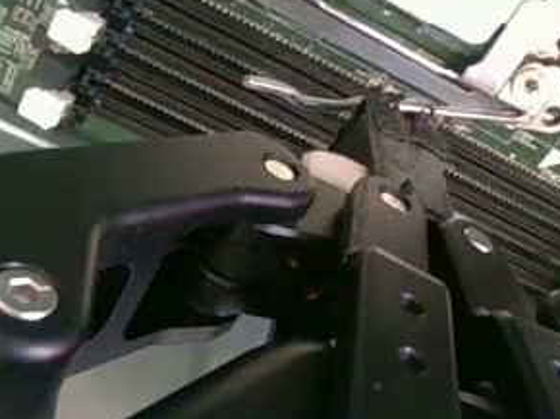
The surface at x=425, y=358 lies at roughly 8.3 cm from the camera.
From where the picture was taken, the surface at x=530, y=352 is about 9.2 cm away.
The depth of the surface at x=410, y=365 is 8.4 cm.
